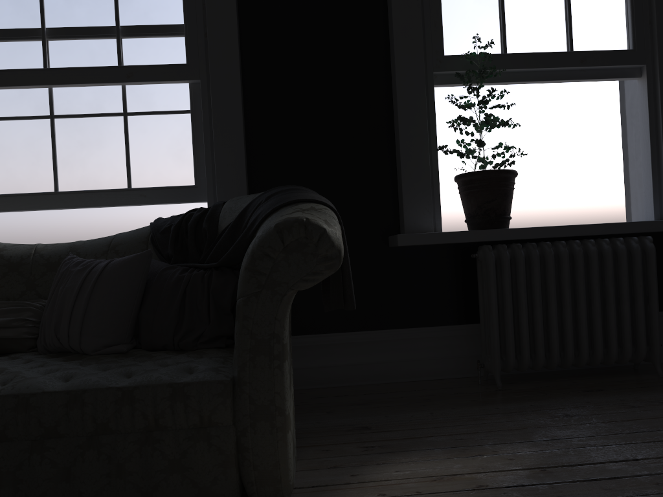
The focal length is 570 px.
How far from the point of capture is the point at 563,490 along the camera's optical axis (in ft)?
6.16

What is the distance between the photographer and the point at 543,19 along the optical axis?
3593mm

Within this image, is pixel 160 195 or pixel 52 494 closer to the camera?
pixel 52 494

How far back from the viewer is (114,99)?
11.3 feet

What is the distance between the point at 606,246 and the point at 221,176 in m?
2.28

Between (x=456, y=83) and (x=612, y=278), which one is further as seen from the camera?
(x=456, y=83)

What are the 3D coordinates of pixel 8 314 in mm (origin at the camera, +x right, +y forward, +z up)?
(-1469, 2607, -246)

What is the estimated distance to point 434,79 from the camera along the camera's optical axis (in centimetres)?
357

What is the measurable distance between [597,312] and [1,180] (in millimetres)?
3579

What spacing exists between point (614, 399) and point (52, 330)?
2.69m

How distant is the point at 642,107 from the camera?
12.0ft

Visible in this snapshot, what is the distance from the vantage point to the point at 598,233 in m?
3.40

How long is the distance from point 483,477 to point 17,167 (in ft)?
10.1

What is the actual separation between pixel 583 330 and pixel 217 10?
2836mm

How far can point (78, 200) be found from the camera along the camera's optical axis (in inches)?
135

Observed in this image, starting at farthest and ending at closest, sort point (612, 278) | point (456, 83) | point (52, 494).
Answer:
point (456, 83), point (612, 278), point (52, 494)

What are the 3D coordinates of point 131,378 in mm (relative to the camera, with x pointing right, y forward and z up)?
(-675, 1941, -400)

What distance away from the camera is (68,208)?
3.41 meters

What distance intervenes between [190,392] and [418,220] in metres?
2.00

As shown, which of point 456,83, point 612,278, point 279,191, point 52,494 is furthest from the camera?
point 456,83

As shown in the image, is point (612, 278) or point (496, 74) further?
point (496, 74)

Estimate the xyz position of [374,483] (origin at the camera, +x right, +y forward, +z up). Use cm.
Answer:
(15, 202, -78)

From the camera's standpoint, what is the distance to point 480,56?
139 inches
